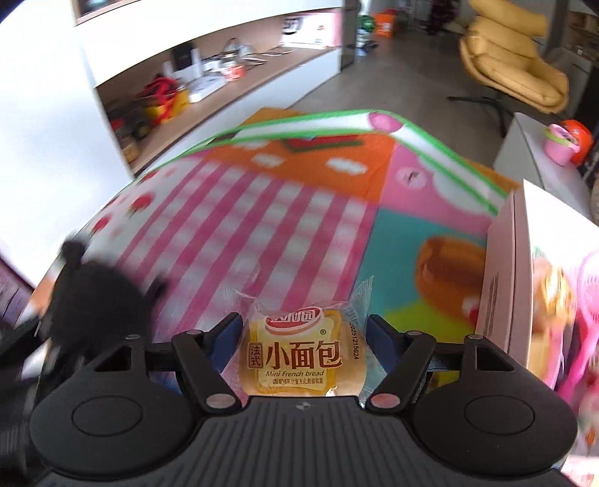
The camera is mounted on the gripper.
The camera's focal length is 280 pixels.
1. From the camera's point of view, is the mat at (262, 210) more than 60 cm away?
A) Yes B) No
B) No
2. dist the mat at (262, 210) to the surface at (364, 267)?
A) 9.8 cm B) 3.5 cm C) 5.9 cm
A) 9.8 cm
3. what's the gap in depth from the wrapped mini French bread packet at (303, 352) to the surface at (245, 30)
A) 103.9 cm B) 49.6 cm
A) 103.9 cm
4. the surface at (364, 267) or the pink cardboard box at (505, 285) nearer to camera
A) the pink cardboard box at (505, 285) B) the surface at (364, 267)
A) the pink cardboard box at (505, 285)
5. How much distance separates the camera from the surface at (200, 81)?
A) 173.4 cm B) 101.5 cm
B) 101.5 cm
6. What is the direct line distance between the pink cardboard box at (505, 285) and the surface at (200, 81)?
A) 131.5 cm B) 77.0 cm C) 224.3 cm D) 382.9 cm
A) 131.5 cm
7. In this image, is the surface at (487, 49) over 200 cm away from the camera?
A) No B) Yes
A) No
